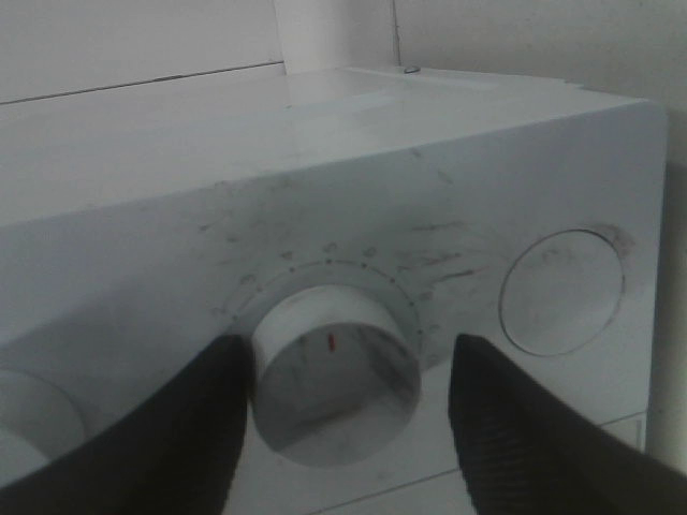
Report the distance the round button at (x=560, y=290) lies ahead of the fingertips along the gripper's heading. around 2.1 cm
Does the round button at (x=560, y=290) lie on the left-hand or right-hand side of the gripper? right
